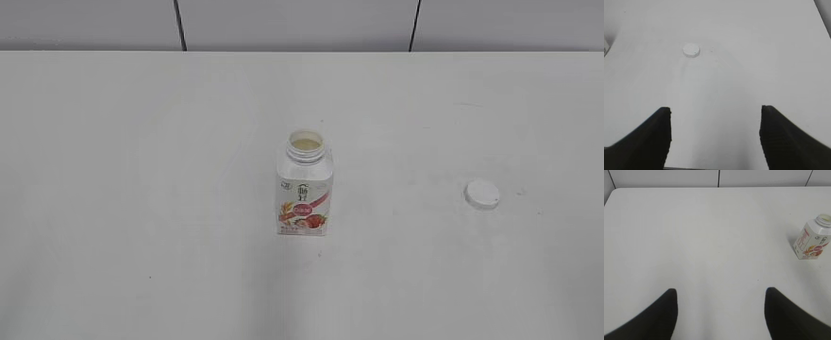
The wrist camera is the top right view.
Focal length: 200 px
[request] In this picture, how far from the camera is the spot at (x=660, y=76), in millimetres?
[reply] 425 mm from the camera.
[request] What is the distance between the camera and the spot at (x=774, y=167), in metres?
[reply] The camera is 0.100 m from the spot at (x=774, y=167).
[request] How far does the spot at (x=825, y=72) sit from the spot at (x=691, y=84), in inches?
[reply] Roughly 12.2 in in a straight line.
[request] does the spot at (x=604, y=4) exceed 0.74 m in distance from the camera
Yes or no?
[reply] no
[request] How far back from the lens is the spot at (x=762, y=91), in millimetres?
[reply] 419 mm or so.
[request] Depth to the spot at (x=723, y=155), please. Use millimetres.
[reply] Its depth is about 339 mm.
